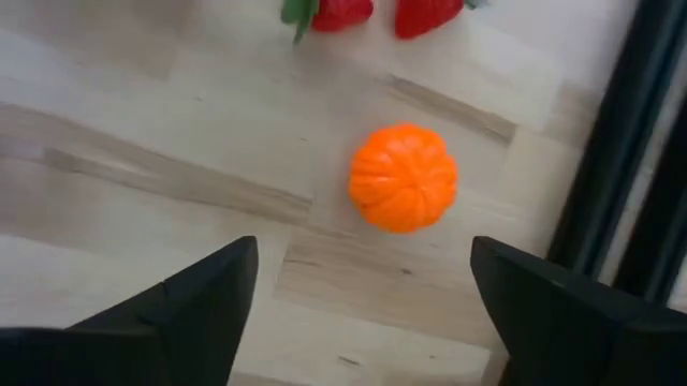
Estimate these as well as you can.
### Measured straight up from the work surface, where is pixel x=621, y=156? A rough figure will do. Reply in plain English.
Its height is 2 centimeters.

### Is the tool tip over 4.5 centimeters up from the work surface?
yes

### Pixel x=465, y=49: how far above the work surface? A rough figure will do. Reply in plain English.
Its height is 0 centimeters.

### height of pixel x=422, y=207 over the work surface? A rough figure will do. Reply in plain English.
Its height is 4 centimeters.

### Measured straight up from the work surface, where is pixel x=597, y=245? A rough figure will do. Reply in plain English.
Its height is 2 centimeters.

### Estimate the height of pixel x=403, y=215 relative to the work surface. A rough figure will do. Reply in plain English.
It's 3 centimeters up.

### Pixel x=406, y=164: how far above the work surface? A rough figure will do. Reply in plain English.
It's 3 centimeters up.

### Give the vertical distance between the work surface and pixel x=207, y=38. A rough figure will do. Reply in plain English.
Its height is 0 centimeters.

